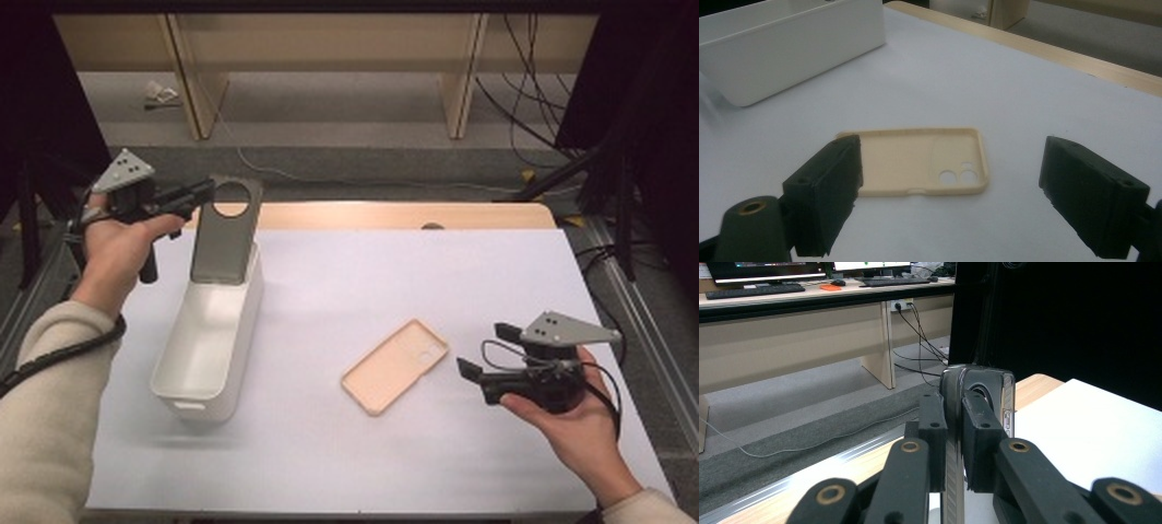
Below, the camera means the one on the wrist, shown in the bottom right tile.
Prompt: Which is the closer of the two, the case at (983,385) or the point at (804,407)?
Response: case at (983,385)

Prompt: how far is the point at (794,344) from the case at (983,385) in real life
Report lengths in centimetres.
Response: 148

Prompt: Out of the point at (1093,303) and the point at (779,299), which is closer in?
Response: point at (779,299)

